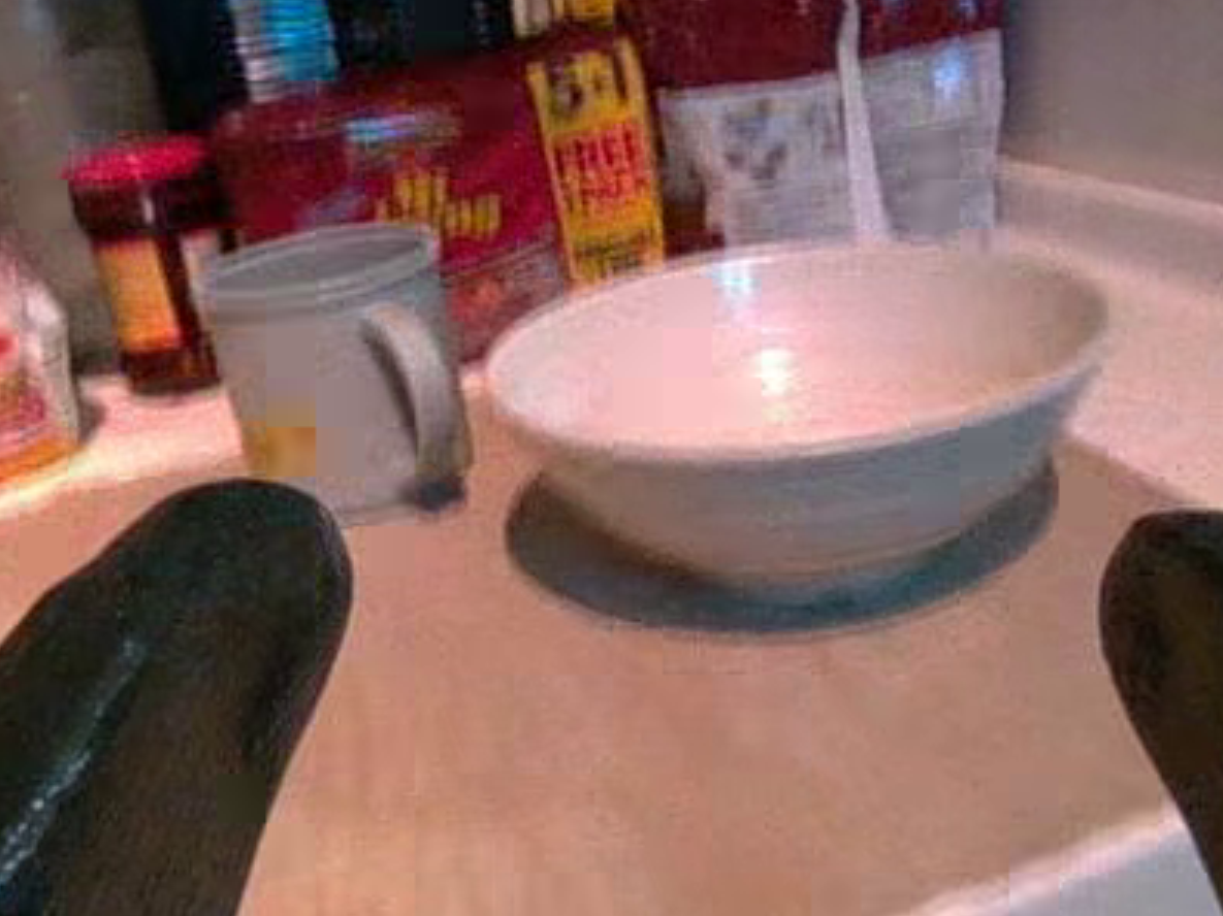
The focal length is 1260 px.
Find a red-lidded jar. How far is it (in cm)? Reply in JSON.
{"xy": [150, 202], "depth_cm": 52.0}
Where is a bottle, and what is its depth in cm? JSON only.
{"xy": [32, 7], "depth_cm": 53.5}
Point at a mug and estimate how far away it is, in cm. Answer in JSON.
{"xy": [335, 335], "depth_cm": 36.6}
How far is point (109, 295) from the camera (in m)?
0.538
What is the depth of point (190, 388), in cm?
54.6
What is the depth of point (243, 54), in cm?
64.6
